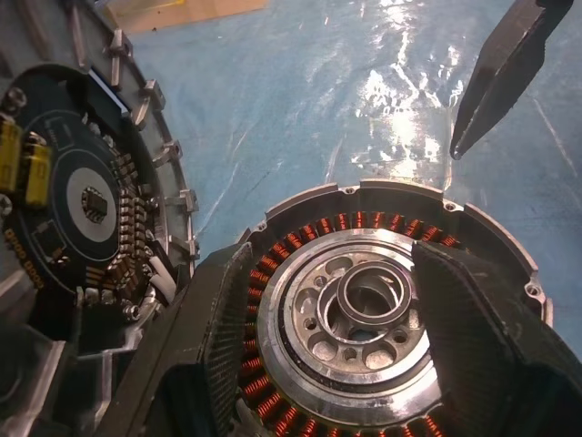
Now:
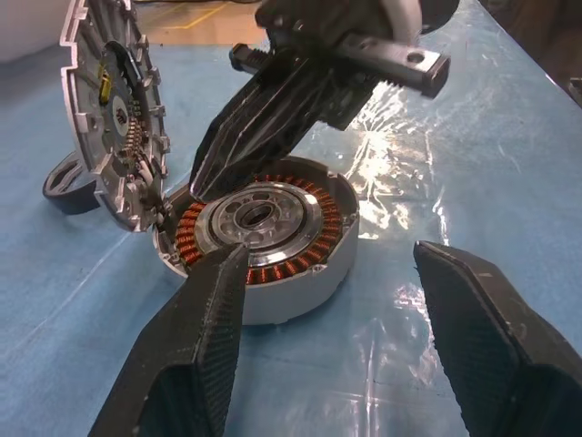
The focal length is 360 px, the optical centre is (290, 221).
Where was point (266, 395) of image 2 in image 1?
out of view
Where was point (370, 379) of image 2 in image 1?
out of view
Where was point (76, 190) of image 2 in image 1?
hidden
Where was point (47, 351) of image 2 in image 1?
out of view
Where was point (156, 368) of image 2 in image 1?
on the gripper
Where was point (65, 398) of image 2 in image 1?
out of view
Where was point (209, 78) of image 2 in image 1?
[218, 63]
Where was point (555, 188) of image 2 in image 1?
out of view
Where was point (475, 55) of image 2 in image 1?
out of view
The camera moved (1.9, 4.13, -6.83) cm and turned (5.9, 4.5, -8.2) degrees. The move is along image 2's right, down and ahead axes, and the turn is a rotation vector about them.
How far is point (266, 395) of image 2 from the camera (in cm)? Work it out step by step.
Same point in image 1: out of view, so can't triangulate
Depth ≈ 13.3 cm
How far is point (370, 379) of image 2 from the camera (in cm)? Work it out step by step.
Same point in image 1: out of view, so can't triangulate
Depth ≈ 13.4 cm
